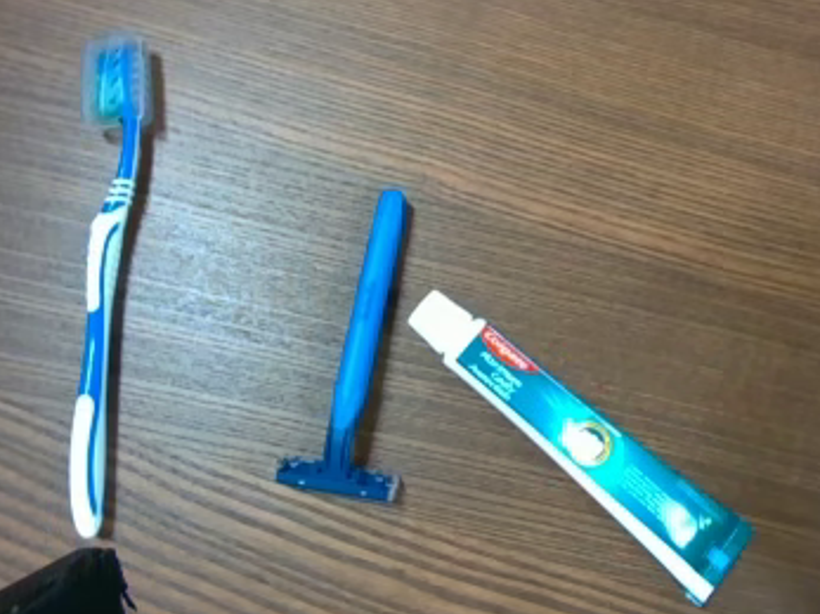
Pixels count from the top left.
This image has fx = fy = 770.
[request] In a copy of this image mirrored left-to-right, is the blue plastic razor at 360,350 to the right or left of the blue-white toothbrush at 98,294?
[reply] Left
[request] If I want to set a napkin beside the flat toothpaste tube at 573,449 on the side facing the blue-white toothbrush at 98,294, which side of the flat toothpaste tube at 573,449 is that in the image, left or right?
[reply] Left
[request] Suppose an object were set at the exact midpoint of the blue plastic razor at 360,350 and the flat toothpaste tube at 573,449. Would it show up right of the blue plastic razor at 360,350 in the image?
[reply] Yes
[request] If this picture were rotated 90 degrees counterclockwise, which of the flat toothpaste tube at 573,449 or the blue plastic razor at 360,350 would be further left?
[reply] The blue plastic razor
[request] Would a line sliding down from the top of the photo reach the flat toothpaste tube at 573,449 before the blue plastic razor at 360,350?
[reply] No
